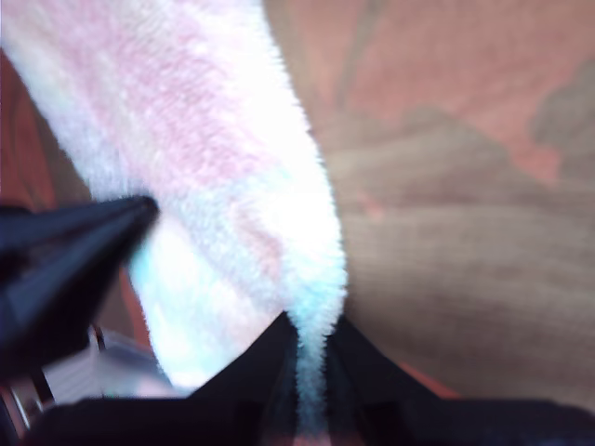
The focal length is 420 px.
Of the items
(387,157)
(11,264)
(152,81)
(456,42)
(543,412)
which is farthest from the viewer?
(11,264)

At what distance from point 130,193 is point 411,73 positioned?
5.11 inches

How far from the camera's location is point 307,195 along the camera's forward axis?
114 mm

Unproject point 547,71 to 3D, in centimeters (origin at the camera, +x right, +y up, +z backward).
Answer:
(4.0, 2.5, -6.9)

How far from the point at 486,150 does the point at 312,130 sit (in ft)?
0.14

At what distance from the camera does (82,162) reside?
0.20 meters

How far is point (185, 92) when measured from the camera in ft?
0.42

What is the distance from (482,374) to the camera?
0.344 feet

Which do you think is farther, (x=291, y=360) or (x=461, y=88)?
(x=291, y=360)

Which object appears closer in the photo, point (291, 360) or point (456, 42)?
point (456, 42)

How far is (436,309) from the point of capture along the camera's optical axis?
106mm

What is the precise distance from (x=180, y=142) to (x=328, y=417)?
9.5 cm

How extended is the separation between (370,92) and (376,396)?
0.06 metres

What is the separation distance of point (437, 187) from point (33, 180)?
11.58 inches

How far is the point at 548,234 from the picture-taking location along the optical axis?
79 mm

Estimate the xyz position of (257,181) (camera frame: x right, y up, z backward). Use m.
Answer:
(-0.014, 0.013, -0.123)

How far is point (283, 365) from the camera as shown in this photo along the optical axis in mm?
90

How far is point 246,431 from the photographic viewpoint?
62mm

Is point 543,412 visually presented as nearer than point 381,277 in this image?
Yes

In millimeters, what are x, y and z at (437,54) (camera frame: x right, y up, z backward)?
(25, 32, -79)

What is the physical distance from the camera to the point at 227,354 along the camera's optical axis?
0.17 metres

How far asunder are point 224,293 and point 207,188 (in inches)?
1.61

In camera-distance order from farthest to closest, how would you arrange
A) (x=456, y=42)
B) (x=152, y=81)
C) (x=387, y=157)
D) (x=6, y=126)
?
(x=6, y=126) > (x=152, y=81) > (x=387, y=157) > (x=456, y=42)
